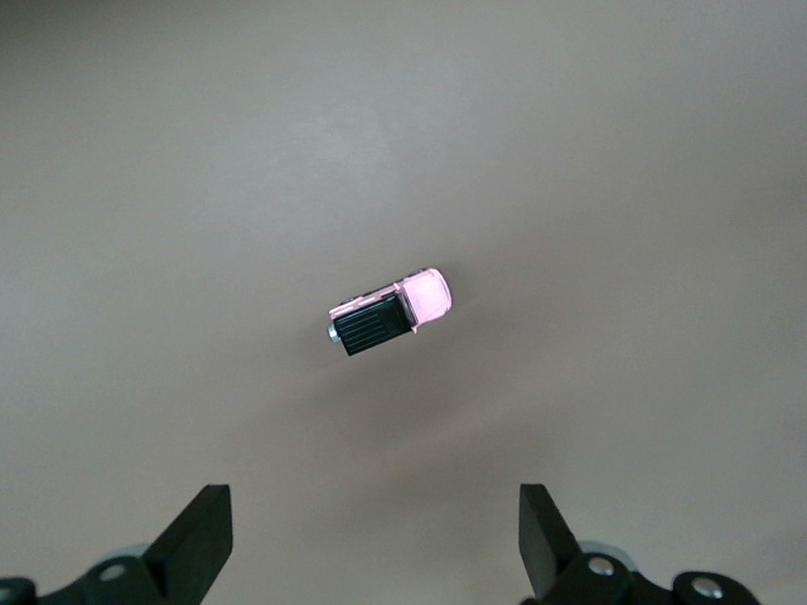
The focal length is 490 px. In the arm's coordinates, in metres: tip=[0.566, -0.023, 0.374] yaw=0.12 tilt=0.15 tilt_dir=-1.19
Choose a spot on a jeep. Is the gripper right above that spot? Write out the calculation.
Jeep: pixel (387, 316)
Going straight down, the gripper lands at: (383, 286)
Gap right in the image: about 0.004 m
Gap up in the image: about -0.025 m
Image right, in the arm's axes = (cos(yaw), sin(yaw)) = (cos(0.12), sin(0.12)) = (0.993, 0.120)
Image up, in the arm's axes = (-sin(yaw), cos(yaw)) = (-0.120, 0.993)
Move = gap right * image right + gap up * image up = 0.004 * (0.993, 0.120) + (-0.025) * (-0.120, 0.993) = (0.007, -0.024) m
Target = tip + move = (0.566, -0.023) + (0.007, -0.024) = (0.573, -0.047) m
Distance to move = sqrt(0.007^2 + (-0.024)^2) = 0.025 m
Lined up (within 0.02 m)? 0.025 >= 0.02, so no
